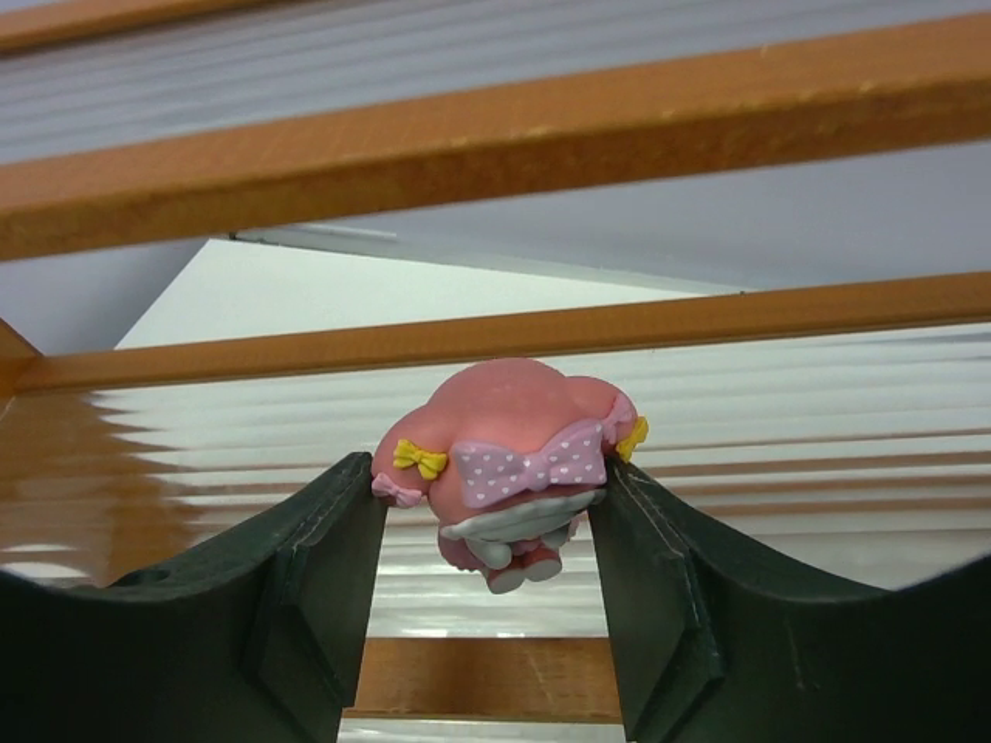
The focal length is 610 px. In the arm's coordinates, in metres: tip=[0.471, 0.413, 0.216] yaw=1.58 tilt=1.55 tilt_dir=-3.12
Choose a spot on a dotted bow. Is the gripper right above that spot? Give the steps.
Dotted bow: at (493, 472)
Where the gripper would land: (480, 446)
Offset right in the picture ≈ 0.009 m
Offset up in the picture ≈ -0.025 m
Picture right, in the arm's axes = (cos(yaw), sin(yaw)) = (cos(1.58), sin(1.58)) = (-0.009, 1.000)
Picture up, in the arm's axes = (-sin(yaw), cos(yaw)) = (-1.000, -0.009)
Move = offset right × picture right + offset up × picture up = 0.009 × (-0.009, 1.000) + (-0.025) × (-1.000, -0.009) = (0.025, 0.009) m
Target = tip + move = (0.471, 0.413) + (0.025, 0.009) = (0.496, 0.422) m
Length of the move = √(0.025² + 0.009²) = 0.027 m
Lined up (within 0.02 m)? 0.027 ≥ 0.02, so no
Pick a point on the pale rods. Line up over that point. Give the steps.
Pale rods: at (805, 387)
Where the gripper would land: (480, 446)
Offset right in the picture ≈ 0.102 m
Offset up in the picture ≈ 0.048 m
Picture right, in the arm's axes = (cos(yaw), sin(yaw)) = (cos(1.58), sin(1.58)) = (-0.009, 1.000)
Picture up, in the arm's axes = (-sin(yaw), cos(yaw)) = (-1.000, -0.009)
Move = offset right × picture right + offset up × picture up = 0.102 × (-0.009, 1.000) + 0.048 × (-1.000, -0.009) = (-0.049, 0.102) m
Target = tip + move = (0.471, 0.413) + (-0.049, 0.102) = (0.422, 0.515) m
Length of the move = √((-0.049)² + 0.102²) = 0.113 m
Lined up already (within 0.02 m)? 0.113 ≥ 0.02, so no
